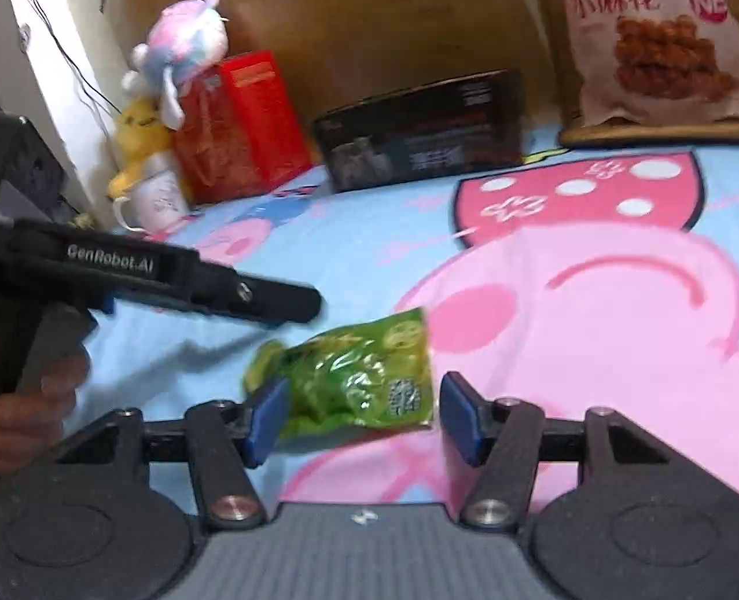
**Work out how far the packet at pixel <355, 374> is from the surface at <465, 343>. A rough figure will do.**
About 61mm.

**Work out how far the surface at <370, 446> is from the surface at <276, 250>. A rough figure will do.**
About 239mm.

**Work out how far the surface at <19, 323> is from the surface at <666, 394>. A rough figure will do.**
About 256mm.

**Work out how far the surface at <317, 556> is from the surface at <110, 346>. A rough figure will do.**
About 324mm.

